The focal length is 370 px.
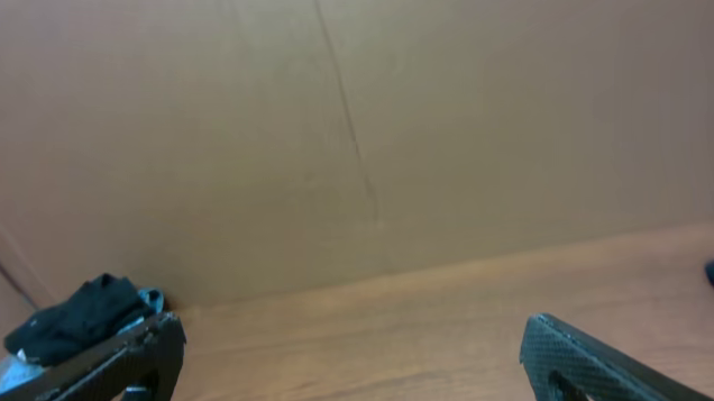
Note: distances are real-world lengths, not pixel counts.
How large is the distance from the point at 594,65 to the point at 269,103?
0.509 metres

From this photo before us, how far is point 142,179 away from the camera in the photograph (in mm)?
706

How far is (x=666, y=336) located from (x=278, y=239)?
23.20 inches

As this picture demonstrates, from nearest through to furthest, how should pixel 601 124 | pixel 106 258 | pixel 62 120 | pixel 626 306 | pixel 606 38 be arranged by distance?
1. pixel 626 306
2. pixel 606 38
3. pixel 601 124
4. pixel 62 120
5. pixel 106 258

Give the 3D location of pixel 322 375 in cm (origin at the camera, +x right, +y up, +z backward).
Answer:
(-4.7, -24.1, -50.1)

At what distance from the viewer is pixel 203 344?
661 mm

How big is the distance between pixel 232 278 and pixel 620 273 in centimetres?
68.5

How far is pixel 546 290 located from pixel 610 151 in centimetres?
24.5

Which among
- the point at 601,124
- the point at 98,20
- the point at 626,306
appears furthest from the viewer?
the point at 98,20

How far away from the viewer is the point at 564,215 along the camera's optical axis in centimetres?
61.7

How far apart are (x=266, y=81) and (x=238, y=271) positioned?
38.8 cm

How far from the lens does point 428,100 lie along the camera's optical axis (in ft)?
1.925

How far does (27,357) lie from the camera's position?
0.591m

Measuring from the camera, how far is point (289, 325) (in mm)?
641

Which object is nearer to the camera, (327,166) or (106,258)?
(327,166)

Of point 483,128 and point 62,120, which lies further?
point 62,120

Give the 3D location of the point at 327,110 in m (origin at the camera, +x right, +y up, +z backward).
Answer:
(-0.050, 0.152, -0.614)

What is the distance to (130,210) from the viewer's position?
2.416 ft

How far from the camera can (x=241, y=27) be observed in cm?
58.2

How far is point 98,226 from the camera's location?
0.762 meters

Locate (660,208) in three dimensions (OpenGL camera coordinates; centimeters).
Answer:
(49.2, -1.3, -59.0)

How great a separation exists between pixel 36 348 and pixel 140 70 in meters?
0.502

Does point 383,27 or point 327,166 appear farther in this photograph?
point 327,166
